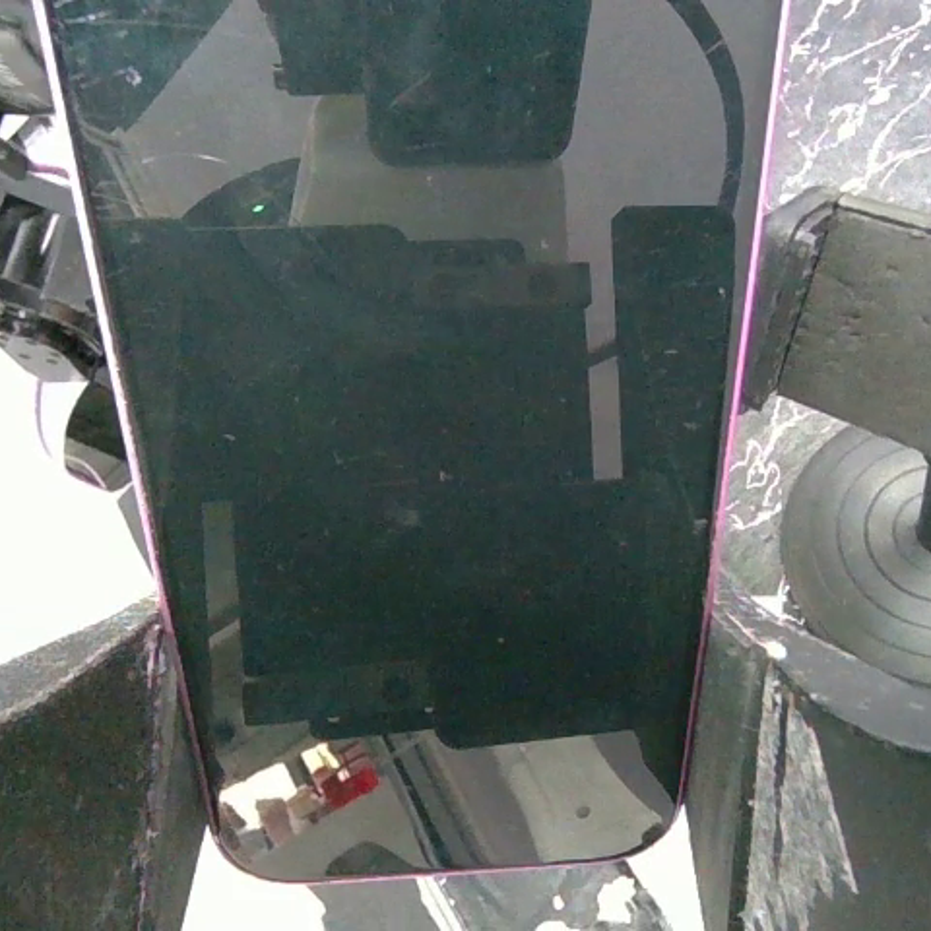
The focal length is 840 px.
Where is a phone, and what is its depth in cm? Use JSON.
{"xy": [419, 192], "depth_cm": 8.4}
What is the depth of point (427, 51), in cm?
7.8
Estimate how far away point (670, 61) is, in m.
0.08
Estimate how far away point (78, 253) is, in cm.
39.4
